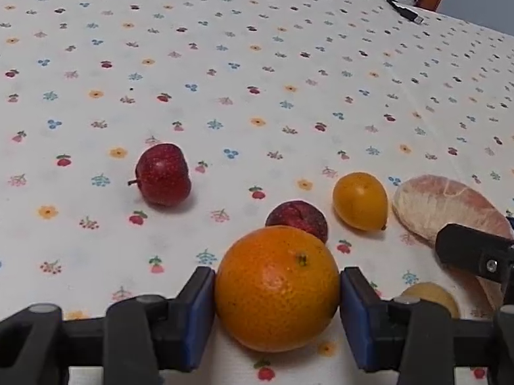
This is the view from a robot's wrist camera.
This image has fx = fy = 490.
Prompt: In terms of depth, which comes first from the camera: the brighter red fruit or the table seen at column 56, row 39?
Response: Out of the brighter red fruit and the table, closest to the camera is the brighter red fruit.

Prompt: How wide must the gripper open to fit around the small yellow-orange citrus? In centimetres, please.
Response: Measured across, the small yellow-orange citrus comes to 2.7 centimetres.

Prompt: Depth reading at the small yellow-orange citrus? In centimetres, please.
Response: The small yellow-orange citrus has a depth from the camera of 21.5 centimetres.

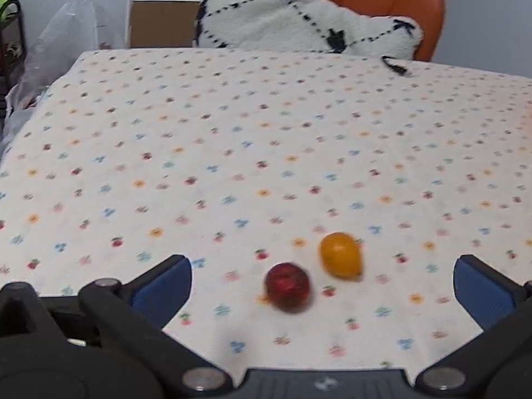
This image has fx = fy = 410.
Prompt: In terms of depth, which comes first from the camera: the white cushion or the small orange citrus?
Response: Out of the white cushion and the small orange citrus, closest to the camera is the small orange citrus.

Prompt: Depth reading at the flowered tablecloth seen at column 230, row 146? In centimetres, please.
Response: The flowered tablecloth has a depth from the camera of 32.1 centimetres.

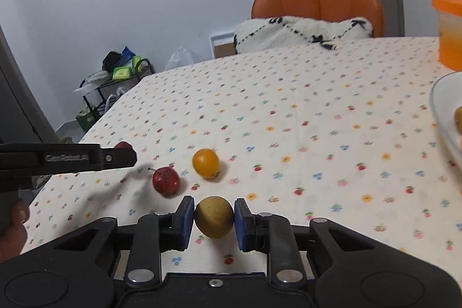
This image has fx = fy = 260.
Prompt: In terms of depth, which comes first from the camera: the orange or the brownish-yellow kiwi?
Response: Out of the orange and the brownish-yellow kiwi, closest to the camera is the brownish-yellow kiwi.

